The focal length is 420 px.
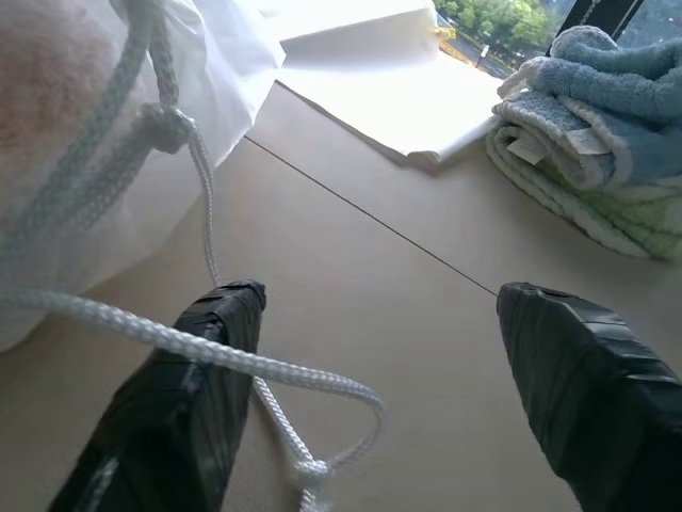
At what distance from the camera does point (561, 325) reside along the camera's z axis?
7.5 cm

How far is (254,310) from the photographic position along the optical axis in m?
0.09

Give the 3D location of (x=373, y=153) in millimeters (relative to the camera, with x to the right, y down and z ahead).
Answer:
(32, -83, 344)

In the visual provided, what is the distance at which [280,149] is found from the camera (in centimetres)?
31.2

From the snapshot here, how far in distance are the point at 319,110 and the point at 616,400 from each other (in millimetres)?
356

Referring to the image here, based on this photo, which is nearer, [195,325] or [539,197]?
[195,325]

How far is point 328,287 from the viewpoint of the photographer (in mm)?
222

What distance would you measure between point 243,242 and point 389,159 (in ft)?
0.54

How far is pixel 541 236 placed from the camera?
32.5cm

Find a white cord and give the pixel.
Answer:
[214, 352]

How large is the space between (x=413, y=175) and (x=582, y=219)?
136 millimetres

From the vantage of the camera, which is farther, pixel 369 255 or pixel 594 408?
pixel 369 255

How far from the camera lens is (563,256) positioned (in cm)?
31.5

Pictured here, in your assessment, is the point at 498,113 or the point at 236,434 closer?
the point at 236,434

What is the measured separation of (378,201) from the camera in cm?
30.1

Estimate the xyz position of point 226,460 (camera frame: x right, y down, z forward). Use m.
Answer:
(-0.018, 0.035, 0.073)

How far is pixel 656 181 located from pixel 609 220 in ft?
0.16

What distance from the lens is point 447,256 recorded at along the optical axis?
0.900 feet

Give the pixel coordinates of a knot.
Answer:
(165,126)
